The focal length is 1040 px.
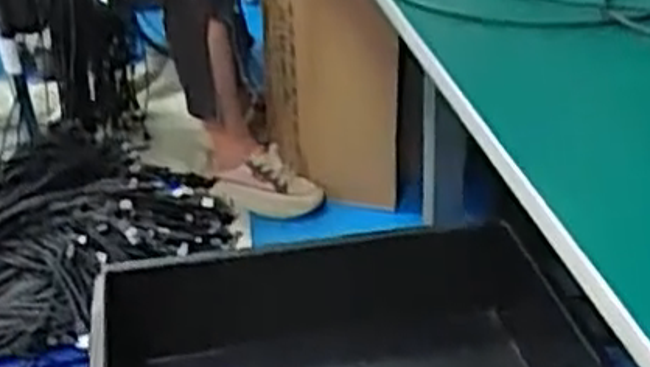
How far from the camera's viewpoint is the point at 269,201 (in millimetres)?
2036

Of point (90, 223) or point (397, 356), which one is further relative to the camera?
point (90, 223)

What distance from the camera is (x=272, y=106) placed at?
2115mm

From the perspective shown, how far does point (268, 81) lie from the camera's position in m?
2.141

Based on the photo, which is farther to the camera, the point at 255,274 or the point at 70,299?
the point at 70,299

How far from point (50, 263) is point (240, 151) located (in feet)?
2.799

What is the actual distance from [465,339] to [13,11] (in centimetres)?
115.4

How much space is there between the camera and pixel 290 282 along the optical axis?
3.027ft

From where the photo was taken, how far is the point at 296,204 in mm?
2016

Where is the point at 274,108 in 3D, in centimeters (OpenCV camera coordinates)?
(-9.9, -14.9, 211.1)

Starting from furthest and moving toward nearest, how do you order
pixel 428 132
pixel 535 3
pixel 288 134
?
pixel 288 134 → pixel 428 132 → pixel 535 3

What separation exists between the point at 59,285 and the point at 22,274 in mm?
44

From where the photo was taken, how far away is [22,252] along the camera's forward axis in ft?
3.781

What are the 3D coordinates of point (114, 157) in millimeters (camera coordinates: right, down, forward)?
(-247, -29, 1268)

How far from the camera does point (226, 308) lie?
0.919 meters

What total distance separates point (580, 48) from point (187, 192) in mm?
599

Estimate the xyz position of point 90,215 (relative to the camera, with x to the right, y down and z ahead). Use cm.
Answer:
(-25.2, 3.6, 116.3)

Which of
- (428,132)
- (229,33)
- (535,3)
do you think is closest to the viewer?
(535,3)

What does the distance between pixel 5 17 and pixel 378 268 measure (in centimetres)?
112.3

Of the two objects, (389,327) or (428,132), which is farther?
(428,132)

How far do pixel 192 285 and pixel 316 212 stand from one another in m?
1.128

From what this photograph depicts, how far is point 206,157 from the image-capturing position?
7.173ft

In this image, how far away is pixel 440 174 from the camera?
1158mm
